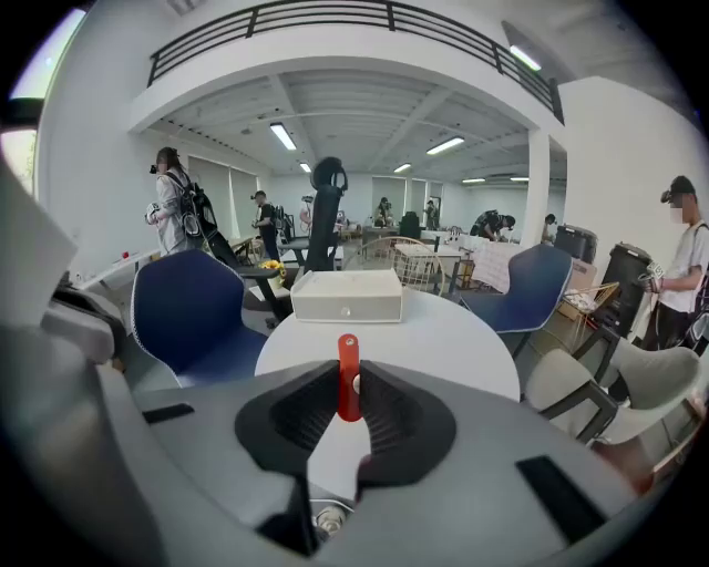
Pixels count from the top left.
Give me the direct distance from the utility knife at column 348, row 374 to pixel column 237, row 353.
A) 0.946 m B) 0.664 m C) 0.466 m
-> B)
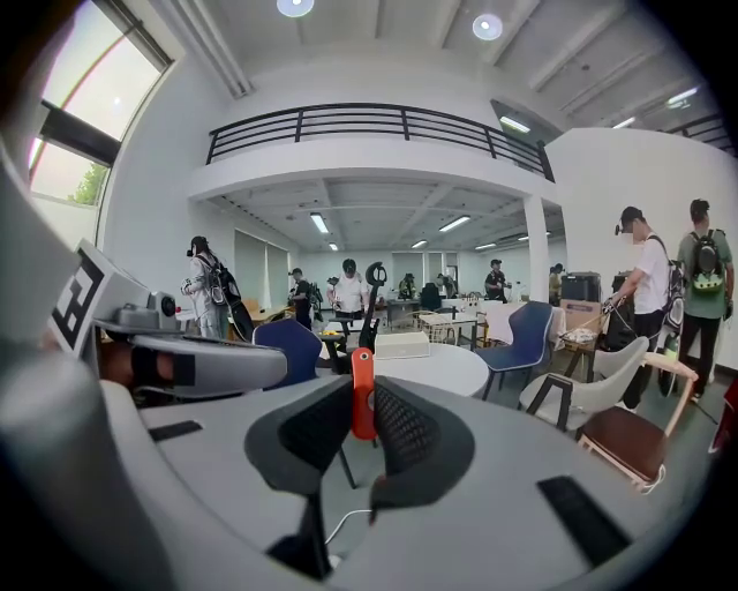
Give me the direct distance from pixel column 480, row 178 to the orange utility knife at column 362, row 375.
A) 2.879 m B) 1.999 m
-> A)
